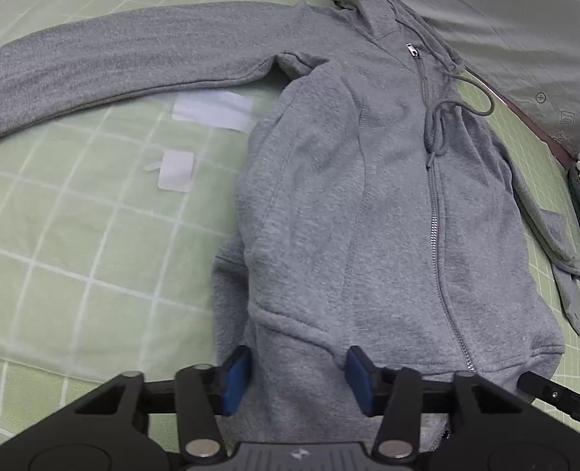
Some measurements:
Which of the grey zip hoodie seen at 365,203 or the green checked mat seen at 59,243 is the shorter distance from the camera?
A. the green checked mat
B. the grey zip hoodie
A
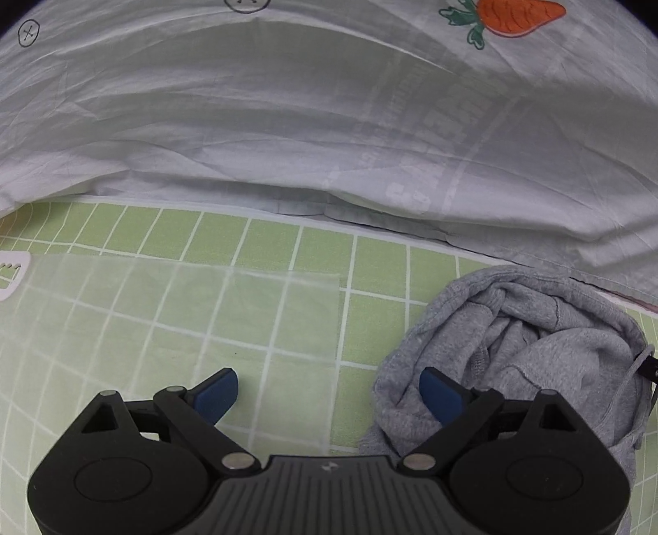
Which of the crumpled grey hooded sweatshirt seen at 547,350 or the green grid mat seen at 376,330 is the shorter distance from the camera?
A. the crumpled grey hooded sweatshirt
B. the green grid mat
A
